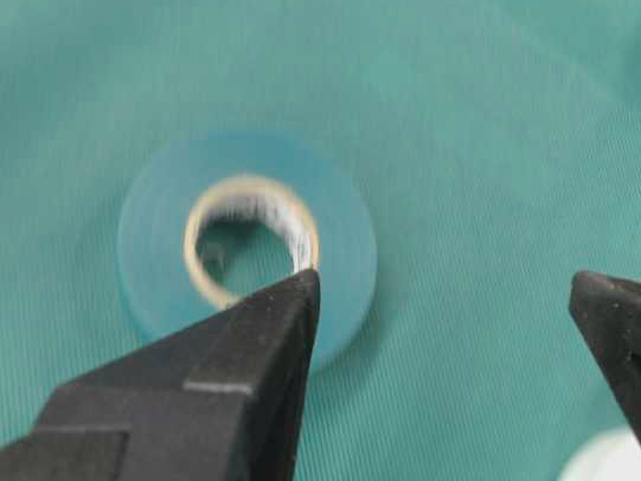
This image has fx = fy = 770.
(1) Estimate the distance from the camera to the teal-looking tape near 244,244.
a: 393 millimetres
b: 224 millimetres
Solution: b
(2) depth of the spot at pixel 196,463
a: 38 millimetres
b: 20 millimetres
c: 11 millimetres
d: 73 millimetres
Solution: d
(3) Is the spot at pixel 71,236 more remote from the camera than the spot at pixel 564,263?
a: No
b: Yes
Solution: a
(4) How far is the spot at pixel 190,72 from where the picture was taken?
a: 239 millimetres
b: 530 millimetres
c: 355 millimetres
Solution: a
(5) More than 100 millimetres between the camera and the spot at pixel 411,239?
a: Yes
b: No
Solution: a
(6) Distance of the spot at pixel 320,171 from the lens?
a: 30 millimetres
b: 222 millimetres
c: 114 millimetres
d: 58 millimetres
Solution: b
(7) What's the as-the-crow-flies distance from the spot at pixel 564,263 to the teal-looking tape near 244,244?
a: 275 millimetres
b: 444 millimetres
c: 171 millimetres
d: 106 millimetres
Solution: d
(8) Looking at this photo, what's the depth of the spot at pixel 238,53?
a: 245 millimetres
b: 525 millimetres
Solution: a
